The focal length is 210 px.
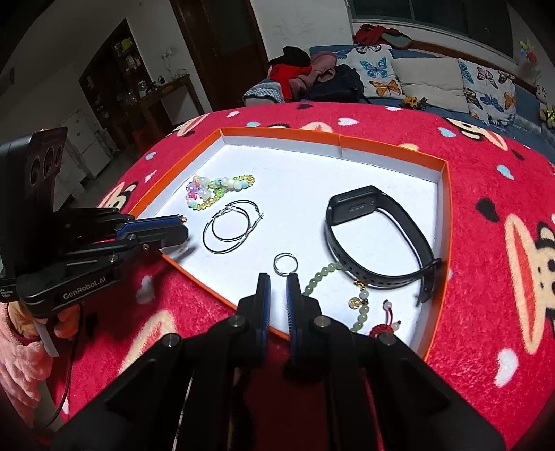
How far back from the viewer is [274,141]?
0.26m

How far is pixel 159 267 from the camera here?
0.19 meters

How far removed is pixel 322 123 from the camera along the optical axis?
0.970ft

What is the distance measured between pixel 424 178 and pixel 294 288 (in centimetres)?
17.5

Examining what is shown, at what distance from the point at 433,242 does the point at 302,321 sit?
0.13m

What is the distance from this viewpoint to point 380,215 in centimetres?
16.5

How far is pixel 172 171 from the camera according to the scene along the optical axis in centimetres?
24.9

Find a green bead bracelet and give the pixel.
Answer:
(329, 288)

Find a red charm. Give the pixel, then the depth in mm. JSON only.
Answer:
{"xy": [383, 327], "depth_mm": 111}

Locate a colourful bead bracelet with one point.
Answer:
(216, 189)

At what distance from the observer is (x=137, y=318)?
0.15 m

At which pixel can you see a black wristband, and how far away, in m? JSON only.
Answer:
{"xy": [374, 236], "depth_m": 0.154}

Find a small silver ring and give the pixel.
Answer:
[284, 263]

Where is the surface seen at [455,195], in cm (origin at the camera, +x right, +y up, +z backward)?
(18.2, 3.1, -16.1)

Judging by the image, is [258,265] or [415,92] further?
[415,92]

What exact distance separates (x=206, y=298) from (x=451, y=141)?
0.36m

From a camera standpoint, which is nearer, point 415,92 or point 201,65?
point 415,92

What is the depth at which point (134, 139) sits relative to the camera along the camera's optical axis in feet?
6.95

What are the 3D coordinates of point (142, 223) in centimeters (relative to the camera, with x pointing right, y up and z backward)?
(-10.8, 0.2, -14.5)

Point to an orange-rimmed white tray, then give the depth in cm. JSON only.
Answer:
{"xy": [447, 194], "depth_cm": 13.4}

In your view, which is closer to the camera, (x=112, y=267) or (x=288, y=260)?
(x=112, y=267)

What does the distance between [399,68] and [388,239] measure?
1.62 m

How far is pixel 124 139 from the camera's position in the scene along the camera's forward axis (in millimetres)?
1936
